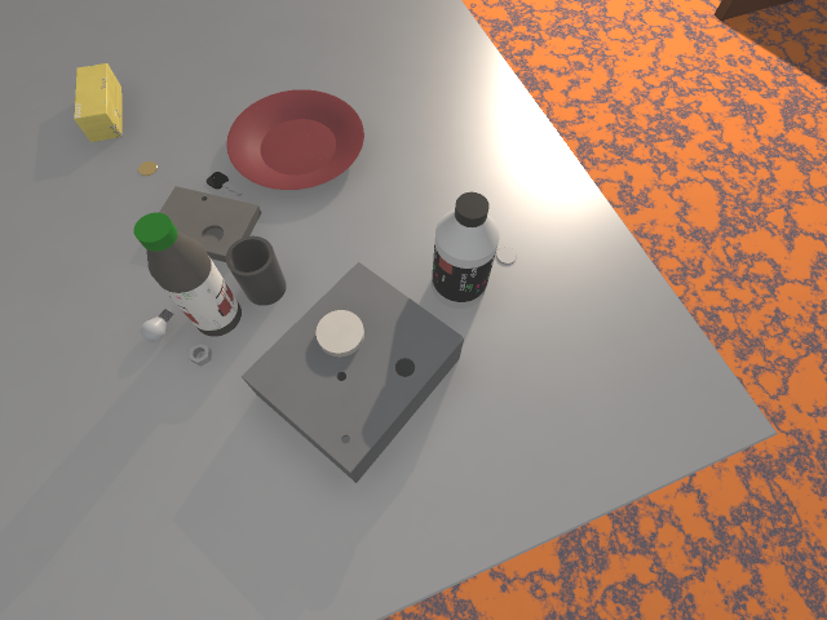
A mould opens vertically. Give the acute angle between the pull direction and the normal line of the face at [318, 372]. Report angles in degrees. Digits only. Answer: 0
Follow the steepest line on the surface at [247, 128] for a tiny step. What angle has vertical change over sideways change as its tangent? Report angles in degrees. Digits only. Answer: 25
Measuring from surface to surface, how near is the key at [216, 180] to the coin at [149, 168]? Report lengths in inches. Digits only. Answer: 3
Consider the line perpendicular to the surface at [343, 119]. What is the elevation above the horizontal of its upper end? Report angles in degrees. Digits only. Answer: 65
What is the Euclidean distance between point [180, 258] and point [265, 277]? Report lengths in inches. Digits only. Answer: 4
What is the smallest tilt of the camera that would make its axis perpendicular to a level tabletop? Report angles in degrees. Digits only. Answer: 27
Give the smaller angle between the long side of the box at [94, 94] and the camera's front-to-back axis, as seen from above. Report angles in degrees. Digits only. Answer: 16
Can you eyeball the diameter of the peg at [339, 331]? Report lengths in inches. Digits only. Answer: 2
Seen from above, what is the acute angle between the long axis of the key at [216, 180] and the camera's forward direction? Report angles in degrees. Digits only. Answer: 57
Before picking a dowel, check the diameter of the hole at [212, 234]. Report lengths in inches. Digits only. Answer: 1
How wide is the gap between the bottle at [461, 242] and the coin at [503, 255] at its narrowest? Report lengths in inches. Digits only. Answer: 1
